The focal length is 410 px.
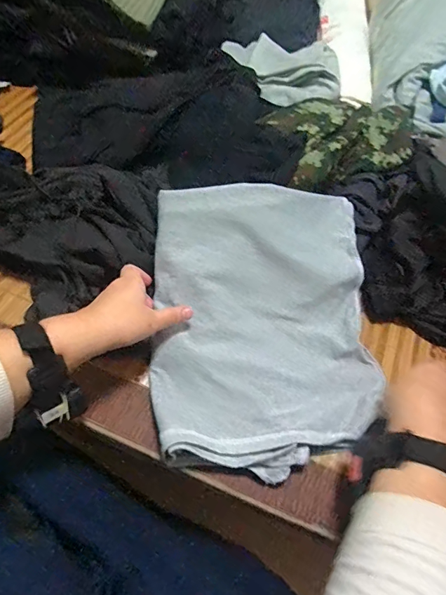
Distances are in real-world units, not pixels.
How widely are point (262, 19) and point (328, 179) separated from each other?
494 millimetres

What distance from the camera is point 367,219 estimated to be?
22.51 inches

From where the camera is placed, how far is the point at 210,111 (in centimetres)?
58.3

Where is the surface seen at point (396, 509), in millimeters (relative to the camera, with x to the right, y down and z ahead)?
(134, 164, 314)

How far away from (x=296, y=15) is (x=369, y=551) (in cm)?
98.9

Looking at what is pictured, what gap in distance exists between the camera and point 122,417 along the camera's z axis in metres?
0.459

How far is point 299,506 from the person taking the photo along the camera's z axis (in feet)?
1.385

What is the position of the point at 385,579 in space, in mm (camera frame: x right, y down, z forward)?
(113, 197, 284)

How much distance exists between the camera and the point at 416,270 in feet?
1.754

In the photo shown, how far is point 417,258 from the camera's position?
53.5 cm

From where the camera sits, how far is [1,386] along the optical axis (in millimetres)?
338

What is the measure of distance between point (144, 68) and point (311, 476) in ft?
2.223

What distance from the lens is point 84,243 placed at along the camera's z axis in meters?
0.524

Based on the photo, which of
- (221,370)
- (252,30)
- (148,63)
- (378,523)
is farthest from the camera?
(252,30)

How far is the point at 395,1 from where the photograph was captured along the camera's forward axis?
0.805 meters

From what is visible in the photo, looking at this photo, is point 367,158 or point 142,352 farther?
point 367,158

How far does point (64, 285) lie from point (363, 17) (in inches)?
33.16

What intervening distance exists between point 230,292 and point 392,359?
0.226m

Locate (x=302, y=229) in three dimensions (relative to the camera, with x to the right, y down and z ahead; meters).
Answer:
(0.104, -0.088, 0.530)

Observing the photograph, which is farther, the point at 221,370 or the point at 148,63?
the point at 148,63

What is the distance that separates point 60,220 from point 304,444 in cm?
40.3

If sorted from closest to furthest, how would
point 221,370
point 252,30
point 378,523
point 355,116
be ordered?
point 378,523
point 221,370
point 355,116
point 252,30

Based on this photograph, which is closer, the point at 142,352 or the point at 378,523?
the point at 378,523
